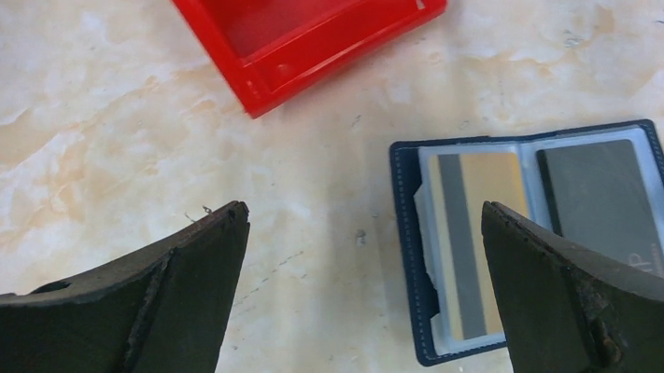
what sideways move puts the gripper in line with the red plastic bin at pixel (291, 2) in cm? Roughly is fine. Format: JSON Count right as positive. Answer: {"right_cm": -4}
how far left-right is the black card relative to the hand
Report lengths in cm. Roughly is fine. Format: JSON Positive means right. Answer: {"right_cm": 12}
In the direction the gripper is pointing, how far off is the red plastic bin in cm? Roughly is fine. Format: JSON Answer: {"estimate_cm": 15}
